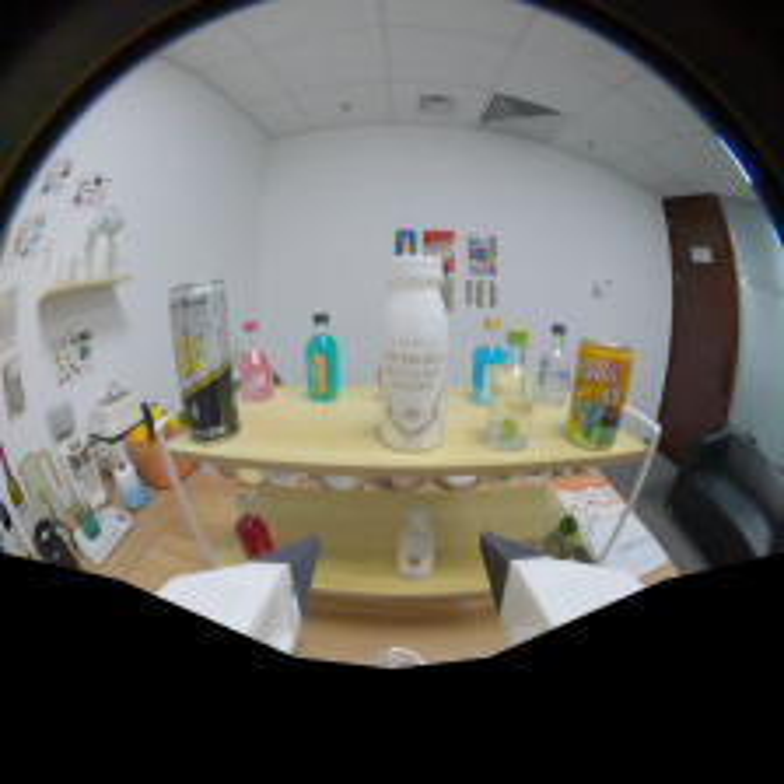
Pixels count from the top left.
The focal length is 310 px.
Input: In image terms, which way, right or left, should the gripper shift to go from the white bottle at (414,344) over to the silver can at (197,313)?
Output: Left
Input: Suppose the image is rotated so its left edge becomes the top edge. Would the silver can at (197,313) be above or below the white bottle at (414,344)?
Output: Above
